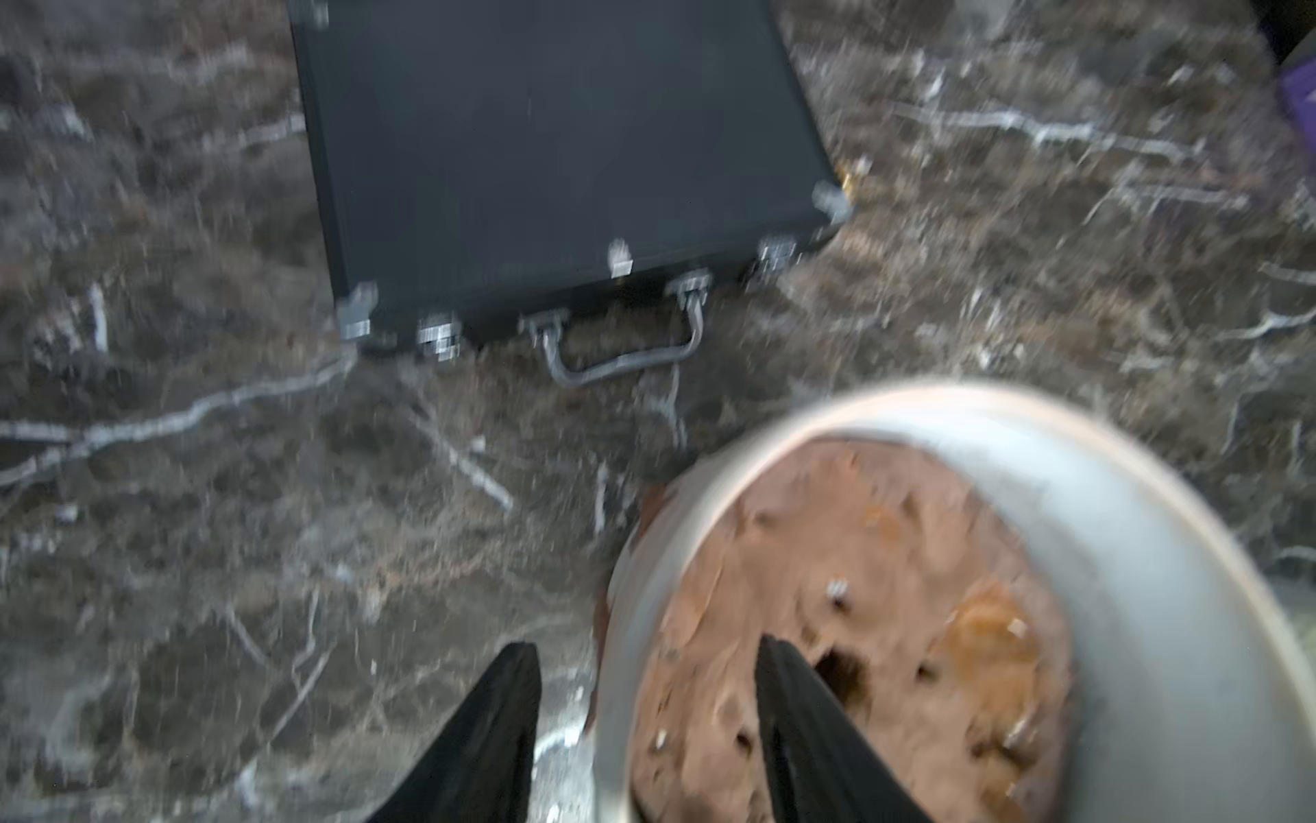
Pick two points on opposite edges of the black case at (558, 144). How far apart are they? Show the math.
Real size: about 29.0 cm
Opposite edges: (316, 182), (807, 106)
Size in the image = sqrt((807 - 316)^2 + (182 - 106)^2) = 497 px
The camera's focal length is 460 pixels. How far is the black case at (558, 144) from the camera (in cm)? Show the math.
Depth = focal length * real size / size in the image = 460 * 29.0 / 497 = 26.8 cm
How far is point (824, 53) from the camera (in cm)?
37.8
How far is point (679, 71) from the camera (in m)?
0.287
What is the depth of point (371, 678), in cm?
25.3
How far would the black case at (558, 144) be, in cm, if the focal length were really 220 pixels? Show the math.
Depth = focal length * real size / size in the image = 220 * 29.0 / 497 = 12.8 cm
